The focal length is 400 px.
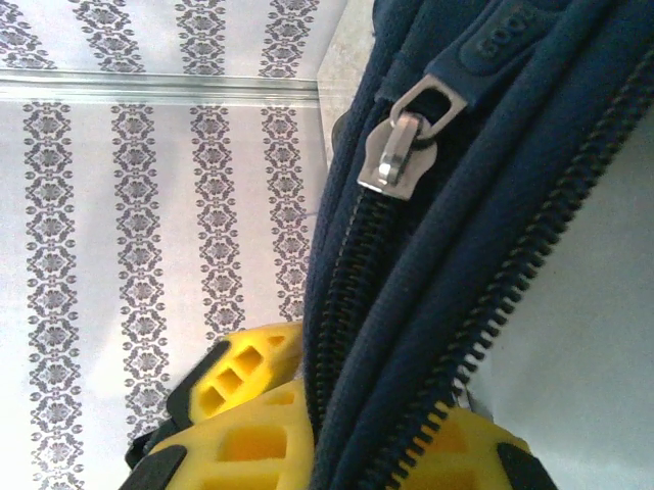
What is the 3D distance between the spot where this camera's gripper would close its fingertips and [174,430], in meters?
0.106

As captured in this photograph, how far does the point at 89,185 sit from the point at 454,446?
2.522ft

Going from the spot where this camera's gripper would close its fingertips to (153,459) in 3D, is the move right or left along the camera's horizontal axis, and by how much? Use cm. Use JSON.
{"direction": "left", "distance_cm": 2.7}

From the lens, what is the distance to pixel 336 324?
0.070 meters

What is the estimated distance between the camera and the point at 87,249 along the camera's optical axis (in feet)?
2.201

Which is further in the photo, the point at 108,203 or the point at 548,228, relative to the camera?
the point at 108,203

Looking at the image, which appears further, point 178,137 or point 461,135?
point 178,137

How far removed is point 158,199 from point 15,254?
0.775 ft

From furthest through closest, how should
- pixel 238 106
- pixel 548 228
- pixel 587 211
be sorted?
pixel 238 106 → pixel 587 211 → pixel 548 228

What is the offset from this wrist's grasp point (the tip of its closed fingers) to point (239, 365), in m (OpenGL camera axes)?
(-0.038, -0.014, -0.077)

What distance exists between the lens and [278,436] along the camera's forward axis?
0.071m

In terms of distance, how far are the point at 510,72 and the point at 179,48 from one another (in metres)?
0.717

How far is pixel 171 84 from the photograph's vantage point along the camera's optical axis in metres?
0.724

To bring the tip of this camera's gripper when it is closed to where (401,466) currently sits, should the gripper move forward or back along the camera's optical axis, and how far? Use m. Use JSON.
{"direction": "back", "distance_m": 0.037}

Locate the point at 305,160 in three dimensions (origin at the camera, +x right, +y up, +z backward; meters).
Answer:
(-0.044, 0.176, -0.797)

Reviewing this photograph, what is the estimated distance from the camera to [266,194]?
76.8 centimetres

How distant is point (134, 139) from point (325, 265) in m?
0.758

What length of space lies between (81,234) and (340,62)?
512 mm

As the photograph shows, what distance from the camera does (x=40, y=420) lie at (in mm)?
620

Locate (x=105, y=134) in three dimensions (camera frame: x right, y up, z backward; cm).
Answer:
(-39.1, 20.3, -70.3)

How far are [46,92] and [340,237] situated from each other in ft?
2.681

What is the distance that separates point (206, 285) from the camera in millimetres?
716

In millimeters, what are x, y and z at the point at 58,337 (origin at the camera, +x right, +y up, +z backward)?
(-433, -142, -642)

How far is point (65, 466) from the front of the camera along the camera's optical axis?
2.035 ft

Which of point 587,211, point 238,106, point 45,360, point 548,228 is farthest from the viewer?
point 238,106

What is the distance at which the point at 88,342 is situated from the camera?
2.140ft

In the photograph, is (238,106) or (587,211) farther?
(238,106)
